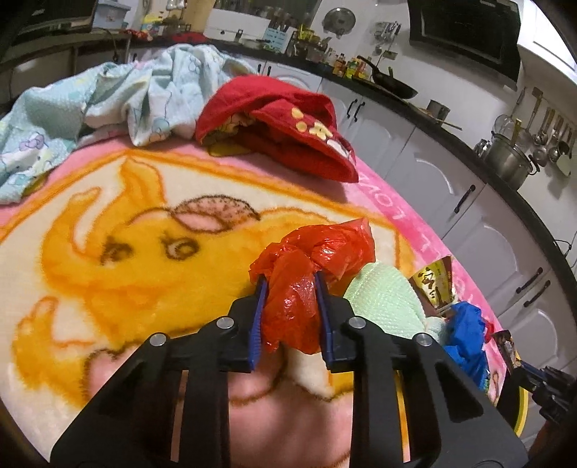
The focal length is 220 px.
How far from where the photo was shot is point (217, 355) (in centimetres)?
6.1

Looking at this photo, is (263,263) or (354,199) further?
(354,199)

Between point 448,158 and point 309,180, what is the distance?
0.71m

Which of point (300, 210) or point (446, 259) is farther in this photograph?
point (300, 210)

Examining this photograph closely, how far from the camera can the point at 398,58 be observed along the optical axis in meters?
1.23

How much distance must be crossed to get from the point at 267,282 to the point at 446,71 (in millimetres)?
1747

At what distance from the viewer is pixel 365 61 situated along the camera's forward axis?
35.71 inches

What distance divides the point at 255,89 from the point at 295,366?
0.29 meters

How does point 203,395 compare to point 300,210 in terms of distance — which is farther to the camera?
point 300,210

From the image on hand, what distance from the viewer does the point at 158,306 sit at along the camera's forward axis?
121 mm

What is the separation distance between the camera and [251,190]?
0.24 metres

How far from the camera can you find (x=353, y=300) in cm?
14.3

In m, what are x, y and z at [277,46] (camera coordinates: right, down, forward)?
(-0.088, -1.521, 1.386)

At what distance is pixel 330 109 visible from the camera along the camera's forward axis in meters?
0.30

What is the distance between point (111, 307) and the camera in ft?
0.34

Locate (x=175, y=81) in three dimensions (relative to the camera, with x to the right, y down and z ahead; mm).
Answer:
(-163, -215, 239)

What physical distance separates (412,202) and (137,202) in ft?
3.09

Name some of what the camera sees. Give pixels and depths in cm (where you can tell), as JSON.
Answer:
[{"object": "gold packet", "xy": [435, 286], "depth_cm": 18.8}, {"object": "blanket", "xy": [108, 252], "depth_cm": 12.8}, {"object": "red plastic bag", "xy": [307, 274], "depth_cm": 10.4}, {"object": "blue glove", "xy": [465, 342]}, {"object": "pale green cloth", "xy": [382, 302], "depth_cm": 14.4}, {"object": "light blue cloth", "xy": [90, 97]}]
